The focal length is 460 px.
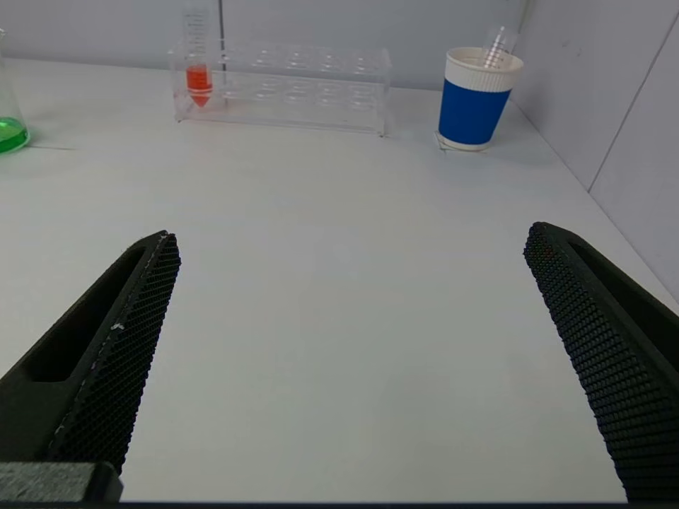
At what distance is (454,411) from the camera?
0.249 metres

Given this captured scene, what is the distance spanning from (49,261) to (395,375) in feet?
0.816

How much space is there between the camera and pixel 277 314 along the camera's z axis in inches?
11.56

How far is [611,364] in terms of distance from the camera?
0.284 ft

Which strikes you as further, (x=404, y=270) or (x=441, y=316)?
(x=404, y=270)

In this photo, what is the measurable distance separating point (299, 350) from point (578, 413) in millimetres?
158

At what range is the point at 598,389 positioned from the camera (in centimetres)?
9.1

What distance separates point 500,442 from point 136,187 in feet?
1.122

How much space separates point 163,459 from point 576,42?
55.3 cm

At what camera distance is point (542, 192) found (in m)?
0.454

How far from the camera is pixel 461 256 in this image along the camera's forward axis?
361 mm

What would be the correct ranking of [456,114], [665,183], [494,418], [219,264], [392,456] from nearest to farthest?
[392,456] < [494,418] < [219,264] < [665,183] < [456,114]

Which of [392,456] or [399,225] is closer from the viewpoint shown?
[392,456]

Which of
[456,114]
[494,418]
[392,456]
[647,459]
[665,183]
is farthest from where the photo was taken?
[456,114]

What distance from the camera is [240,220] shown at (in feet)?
1.218

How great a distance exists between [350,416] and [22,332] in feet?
0.650

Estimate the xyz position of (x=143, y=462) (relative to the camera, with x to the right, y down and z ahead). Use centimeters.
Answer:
(-9.2, 9.8, 20.9)

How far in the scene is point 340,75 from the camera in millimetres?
672

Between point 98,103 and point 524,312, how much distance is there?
1.693 ft

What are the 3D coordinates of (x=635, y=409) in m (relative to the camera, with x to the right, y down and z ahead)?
(0.050, 0.026, 0.080)

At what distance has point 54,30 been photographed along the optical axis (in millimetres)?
627

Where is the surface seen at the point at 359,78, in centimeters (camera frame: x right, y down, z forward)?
(2.9, -25.6, 67.3)

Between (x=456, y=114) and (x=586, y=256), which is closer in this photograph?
(x=586, y=256)
